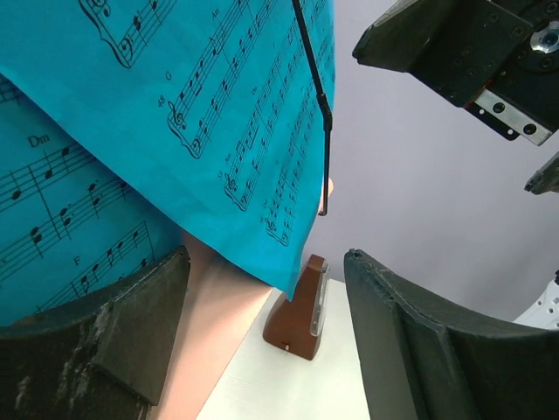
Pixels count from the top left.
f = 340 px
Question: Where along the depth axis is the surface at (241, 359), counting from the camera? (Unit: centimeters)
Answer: 62.4 centimeters.

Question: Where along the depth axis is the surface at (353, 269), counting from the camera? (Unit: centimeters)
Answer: 13.2 centimeters.

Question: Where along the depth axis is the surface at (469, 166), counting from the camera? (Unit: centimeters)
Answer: 67.5 centimeters.

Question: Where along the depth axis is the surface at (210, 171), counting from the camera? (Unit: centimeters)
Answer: 14.2 centimeters.

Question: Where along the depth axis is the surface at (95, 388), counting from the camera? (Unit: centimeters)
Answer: 7.4 centimeters.

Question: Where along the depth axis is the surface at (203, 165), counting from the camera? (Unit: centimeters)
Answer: 13.7 centimeters.

